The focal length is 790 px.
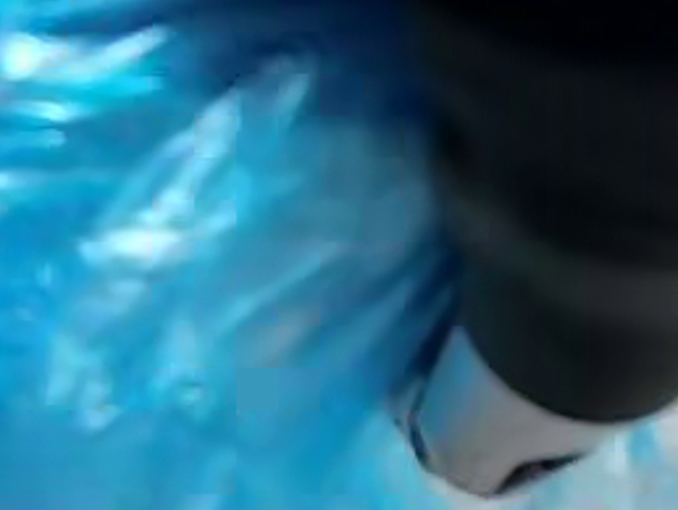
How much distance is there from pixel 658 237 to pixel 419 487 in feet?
0.296

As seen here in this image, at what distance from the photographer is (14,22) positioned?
9.5 centimetres

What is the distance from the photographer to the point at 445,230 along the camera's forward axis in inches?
3.50

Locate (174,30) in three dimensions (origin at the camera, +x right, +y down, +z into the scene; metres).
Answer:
(-0.018, -0.023, 0.091)

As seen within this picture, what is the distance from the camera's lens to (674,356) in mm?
75

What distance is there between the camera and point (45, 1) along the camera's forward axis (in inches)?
3.64

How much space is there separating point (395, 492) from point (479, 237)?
3.04 inches

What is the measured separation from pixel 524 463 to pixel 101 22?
74mm

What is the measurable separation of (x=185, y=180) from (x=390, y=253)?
26mm

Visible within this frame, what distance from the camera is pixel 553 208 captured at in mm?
66

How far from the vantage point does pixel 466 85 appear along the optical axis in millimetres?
65

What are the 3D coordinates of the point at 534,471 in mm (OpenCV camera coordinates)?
(27, 30, 106)

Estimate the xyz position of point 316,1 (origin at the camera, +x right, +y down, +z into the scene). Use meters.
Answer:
(-0.002, -0.025, 0.086)

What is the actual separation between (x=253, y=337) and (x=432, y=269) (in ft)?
0.082

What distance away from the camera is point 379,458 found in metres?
0.130

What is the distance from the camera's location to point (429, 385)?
107 millimetres

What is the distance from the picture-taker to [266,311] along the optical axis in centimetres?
10.3
